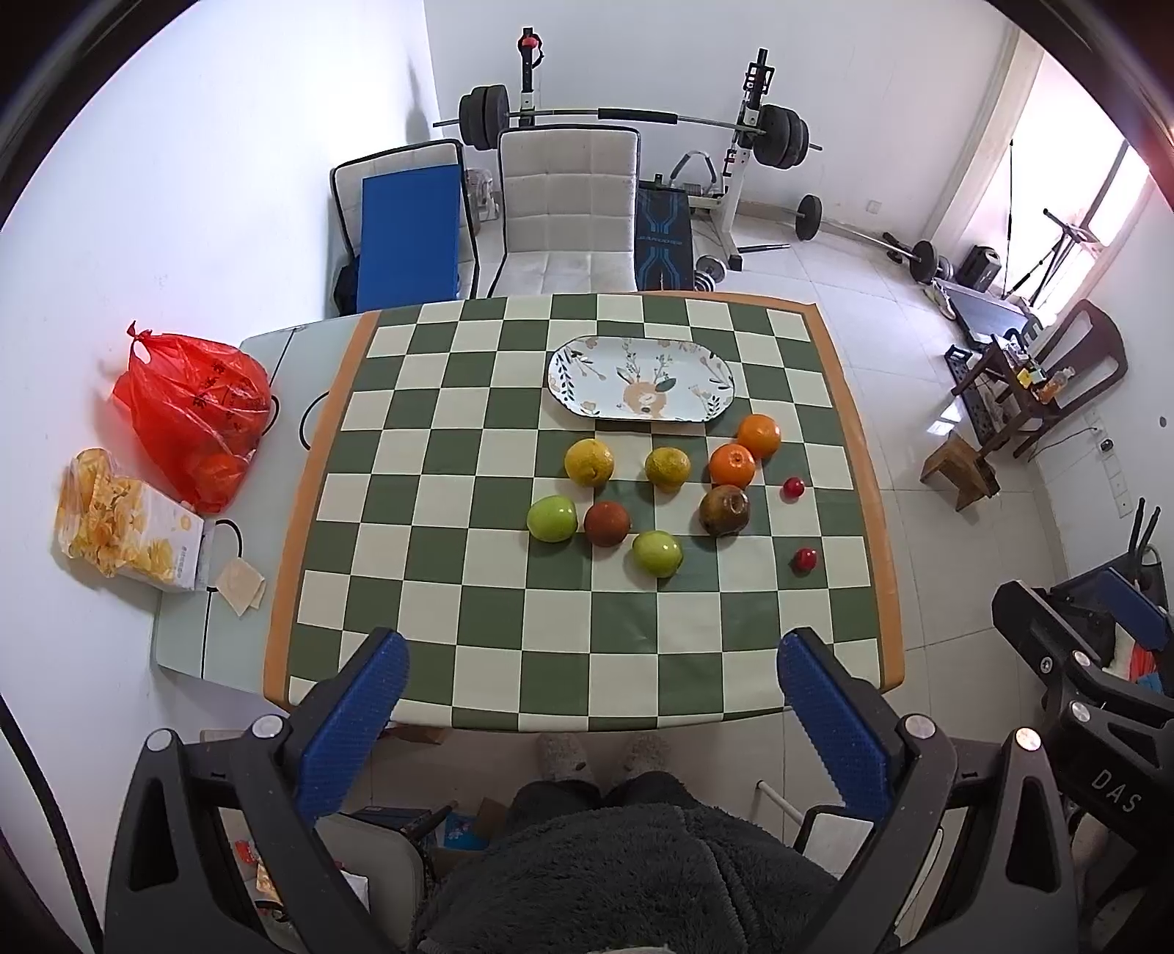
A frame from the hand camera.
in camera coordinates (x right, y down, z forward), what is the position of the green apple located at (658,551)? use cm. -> (7.8, 6.0, 51.3)
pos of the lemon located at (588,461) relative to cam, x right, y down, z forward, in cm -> (-0.2, -4.5, 54.7)
